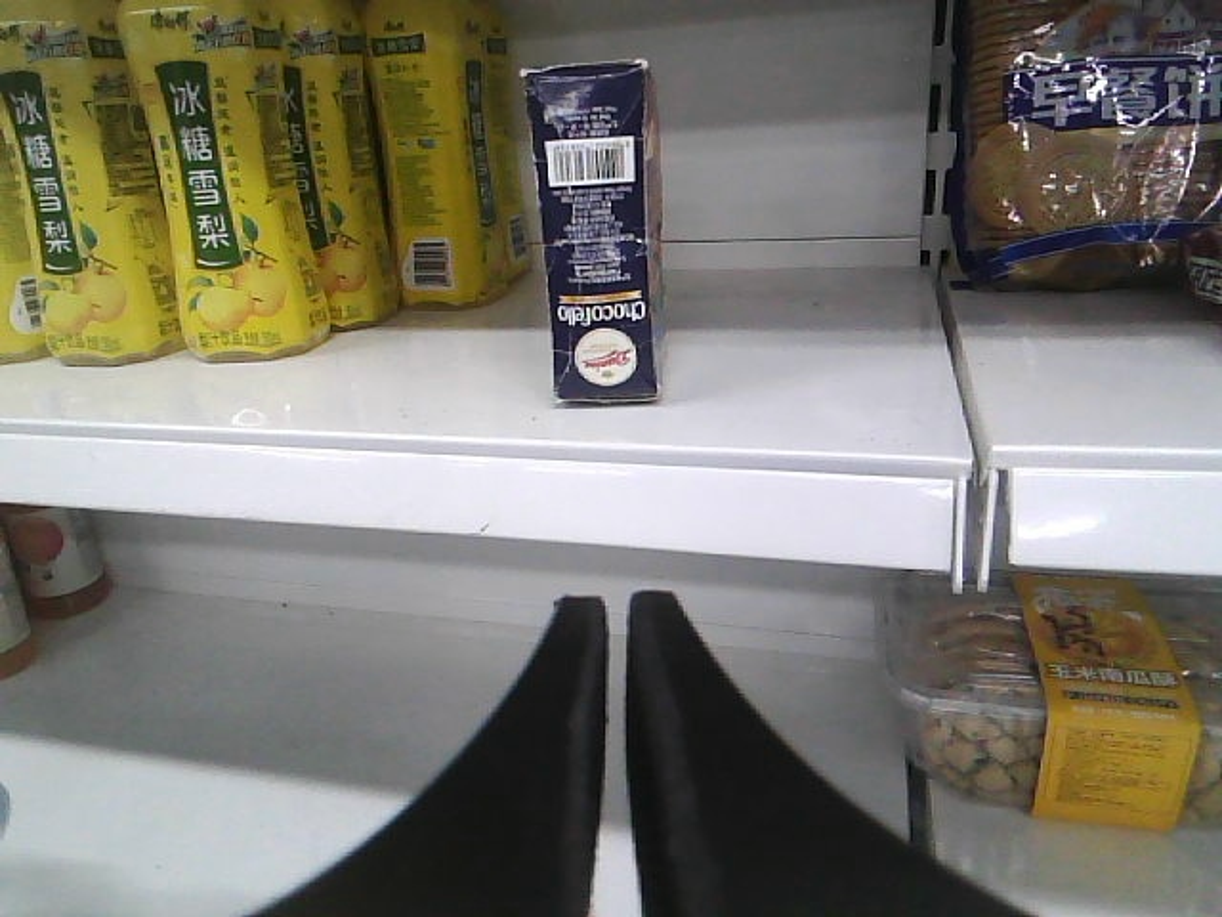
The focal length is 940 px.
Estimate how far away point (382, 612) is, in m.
0.829
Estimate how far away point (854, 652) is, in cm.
70.3
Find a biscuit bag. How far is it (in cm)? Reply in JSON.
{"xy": [1089, 132], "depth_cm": 46.5}
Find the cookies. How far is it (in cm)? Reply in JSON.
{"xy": [594, 230], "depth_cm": 33.7}
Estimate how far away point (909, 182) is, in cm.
59.0
